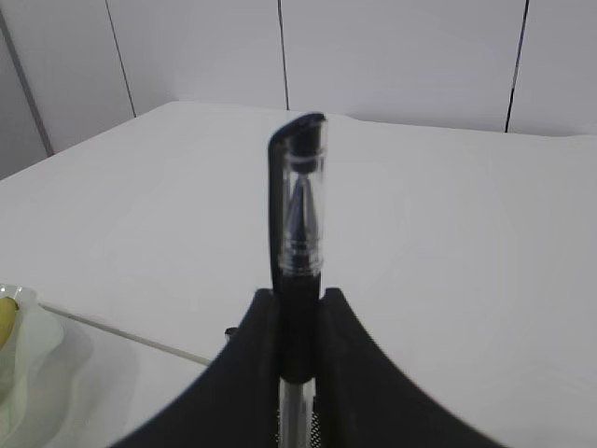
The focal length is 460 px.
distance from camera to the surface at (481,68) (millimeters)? 731
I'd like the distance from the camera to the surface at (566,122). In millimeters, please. 718
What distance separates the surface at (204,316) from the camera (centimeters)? 41.2
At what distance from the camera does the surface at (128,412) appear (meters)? 0.330
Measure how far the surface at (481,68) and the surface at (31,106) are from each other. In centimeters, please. 112.8
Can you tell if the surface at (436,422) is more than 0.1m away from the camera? no
